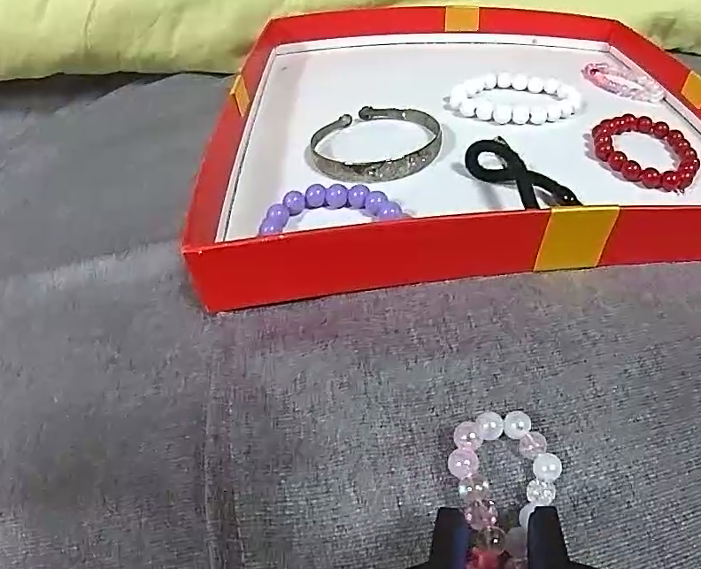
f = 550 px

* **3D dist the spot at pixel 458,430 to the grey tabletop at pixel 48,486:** 13.2 centimetres
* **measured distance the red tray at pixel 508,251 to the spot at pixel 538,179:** 5.2 centimetres
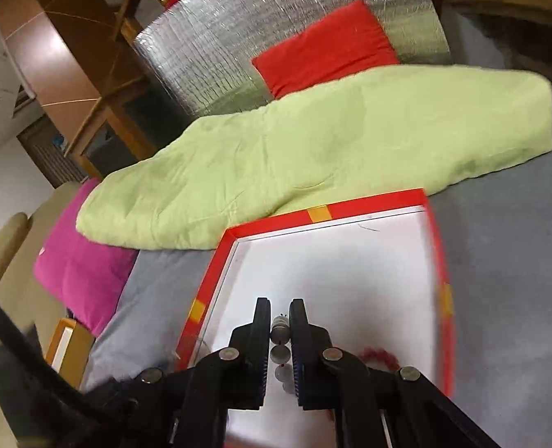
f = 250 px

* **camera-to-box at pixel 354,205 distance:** 26.8 centimetres
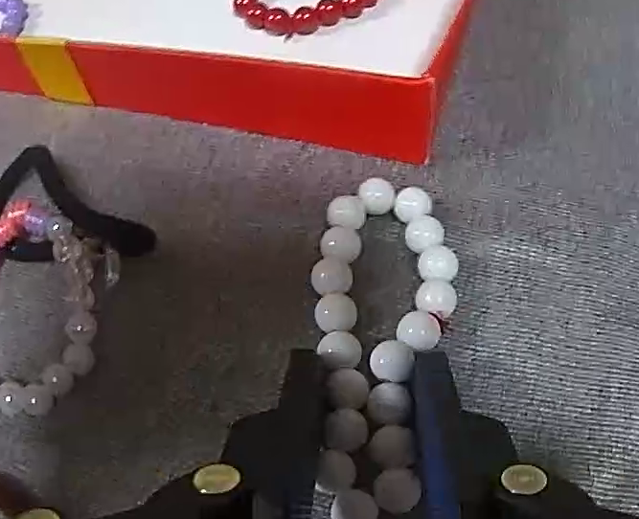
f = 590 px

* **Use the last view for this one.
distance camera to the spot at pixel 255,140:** 17.5 centimetres
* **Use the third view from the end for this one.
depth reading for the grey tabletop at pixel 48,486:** 14.8 centimetres
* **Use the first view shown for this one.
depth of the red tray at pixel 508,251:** 18.2 centimetres
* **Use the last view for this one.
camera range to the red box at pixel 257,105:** 16.5 centimetres
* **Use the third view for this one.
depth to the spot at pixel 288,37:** 19.6 centimetres
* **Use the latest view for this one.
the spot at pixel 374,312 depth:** 14.0 centimetres
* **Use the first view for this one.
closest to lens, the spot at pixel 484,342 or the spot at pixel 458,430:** The spot at pixel 458,430
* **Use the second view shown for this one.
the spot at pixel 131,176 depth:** 48.2 centimetres
